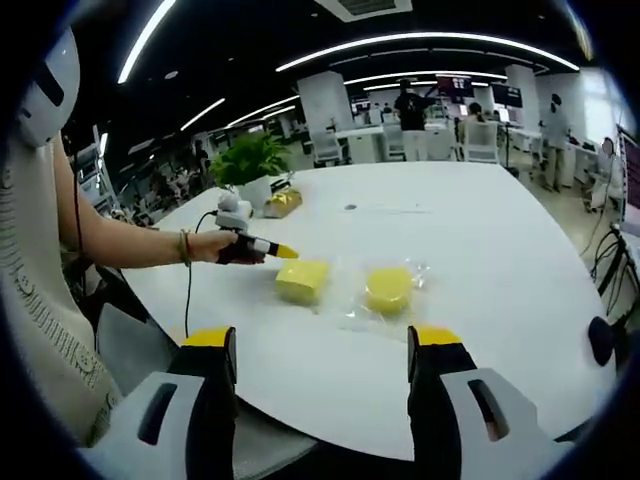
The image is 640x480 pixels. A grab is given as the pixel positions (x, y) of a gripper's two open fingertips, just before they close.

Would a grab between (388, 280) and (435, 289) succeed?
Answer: No

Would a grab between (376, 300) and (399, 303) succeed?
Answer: No

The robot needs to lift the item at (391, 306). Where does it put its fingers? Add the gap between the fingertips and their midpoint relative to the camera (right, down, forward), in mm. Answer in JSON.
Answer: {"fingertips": [[364, 296], [416, 293]], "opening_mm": 90, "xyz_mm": [116, 98, 335]}

